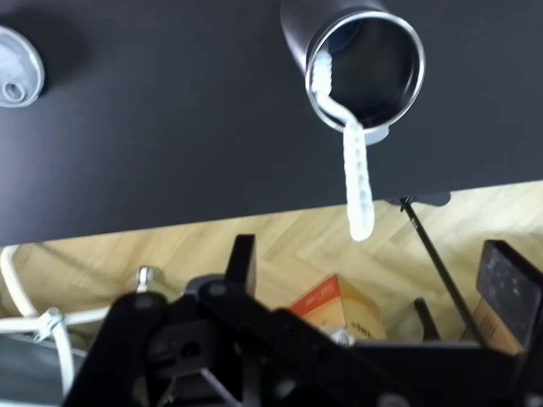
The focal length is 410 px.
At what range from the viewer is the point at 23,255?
1611 mm

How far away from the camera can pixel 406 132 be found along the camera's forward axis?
0.571 meters

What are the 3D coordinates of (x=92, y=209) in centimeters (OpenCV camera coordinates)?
(-26.3, 0.9, 62.6)

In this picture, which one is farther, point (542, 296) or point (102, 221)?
point (102, 221)

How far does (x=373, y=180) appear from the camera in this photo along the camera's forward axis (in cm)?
61.4

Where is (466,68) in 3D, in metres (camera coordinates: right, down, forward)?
(0.251, -0.174, 0.522)

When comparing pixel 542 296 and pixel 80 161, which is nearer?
pixel 542 296

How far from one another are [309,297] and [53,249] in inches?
40.16

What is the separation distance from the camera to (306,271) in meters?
1.730

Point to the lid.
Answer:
(1, 65)

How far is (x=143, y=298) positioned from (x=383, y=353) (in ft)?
0.201

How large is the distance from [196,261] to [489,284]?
158.3 centimetres

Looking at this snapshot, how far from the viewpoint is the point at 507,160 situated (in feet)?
1.982

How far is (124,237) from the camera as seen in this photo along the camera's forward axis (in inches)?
62.35

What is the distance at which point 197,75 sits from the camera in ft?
1.701

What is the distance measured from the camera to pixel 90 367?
8.7 centimetres

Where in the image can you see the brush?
(357, 175)

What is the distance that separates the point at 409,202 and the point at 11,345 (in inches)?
53.49

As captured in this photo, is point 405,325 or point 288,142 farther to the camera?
point 405,325
